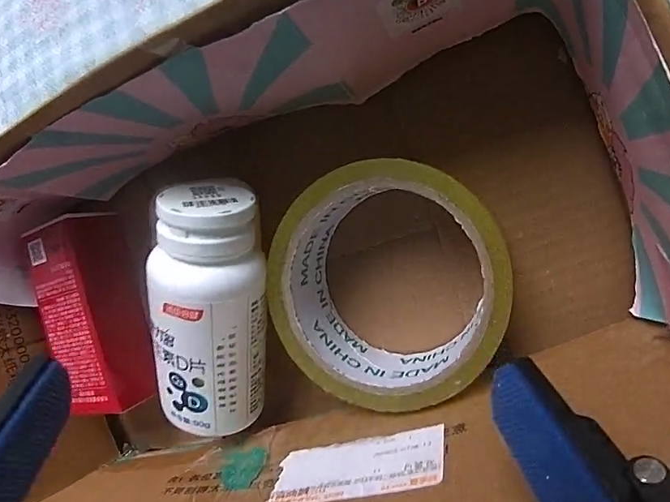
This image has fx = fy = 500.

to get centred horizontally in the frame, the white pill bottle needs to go right.
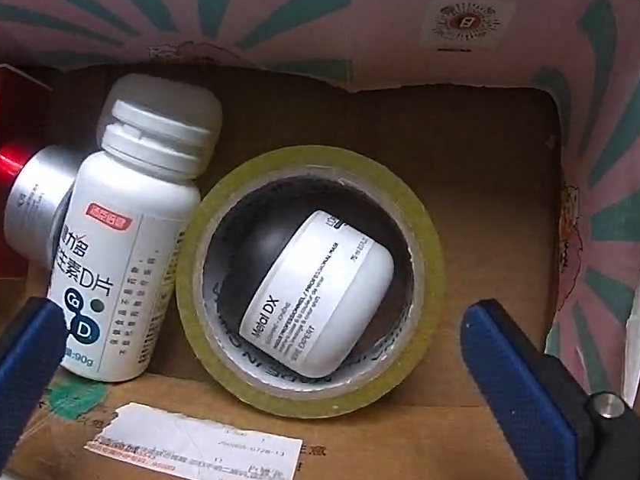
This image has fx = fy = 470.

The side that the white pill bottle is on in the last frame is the left.
